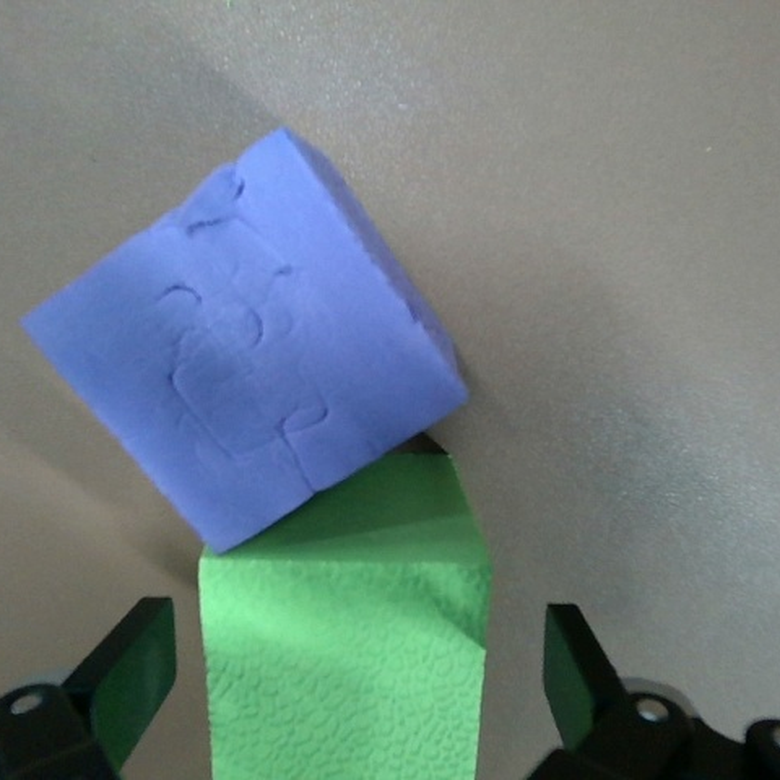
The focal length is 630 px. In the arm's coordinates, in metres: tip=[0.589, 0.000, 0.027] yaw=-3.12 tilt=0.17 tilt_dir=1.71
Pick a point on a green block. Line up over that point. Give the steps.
Green block: at (348, 658)
Going straight down, the gripper lands at: (360, 635)
Error right in the image ≈ -0.001 m
Error up in the image ≈ 0.013 m, ignoring height (the point only appears below the landing spot because of the viewpoint)
Image right, in the arm's axes = (cos(yaw), sin(yaw)) = (cos(-3.12), sin(-3.12)) = (-1.000, -0.022)
Image up, in the arm's axes = (-sin(yaw), cos(yaw)) = (0.022, -1.000)
Move = error right · image right + error up · image up = -0.001 · (-1.000, -0.022) + 0.013 · (0.022, -1.000) = (0.001, -0.013) m
Goal = tip + move = (0.589, 0.000) + (0.001, -0.013) = (0.590, -0.013) m
Distance to move = √(0.001² + (-0.013)²) = 0.013 m
Lined up before the move (within 0.02 m)? 0.013 < 0.02, so yes
